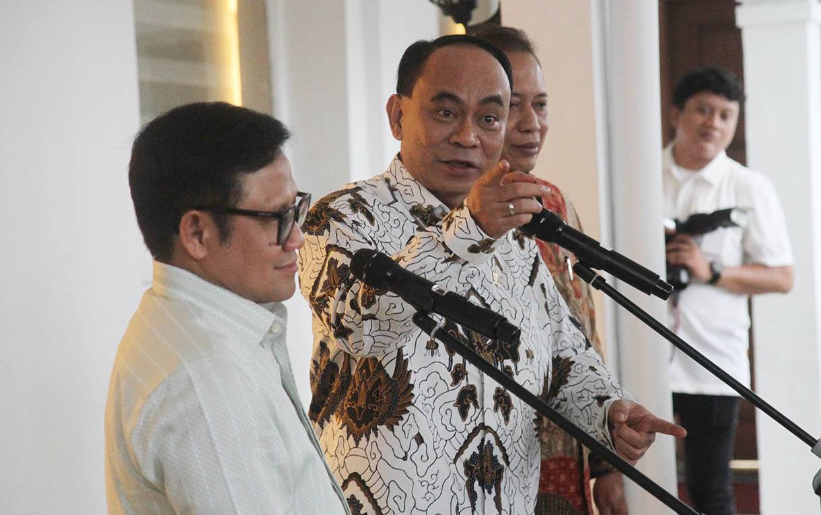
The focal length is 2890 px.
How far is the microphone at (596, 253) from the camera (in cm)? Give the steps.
Edges: (531, 219), (673, 291)
Actual size across the line of sight ≈ 21.4 cm
Apparent size = sqrt((673 - 531)^2 + (291 - 219)^2) = 159 px
Depth = focal length * actual size / apparent size = 2890 * 21.4 / 159 = 389.0 cm
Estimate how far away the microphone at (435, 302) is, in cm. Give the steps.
Edges: (351, 257), (518, 342)
Actual size across the line of sight ≈ 23.7 cm
Apparent size = sqrt((518 - 351)^2 + (342 - 257)^2) = 187 px
Depth = focal length * actual size / apparent size = 2890 * 23.7 / 187 = 366.3 cm
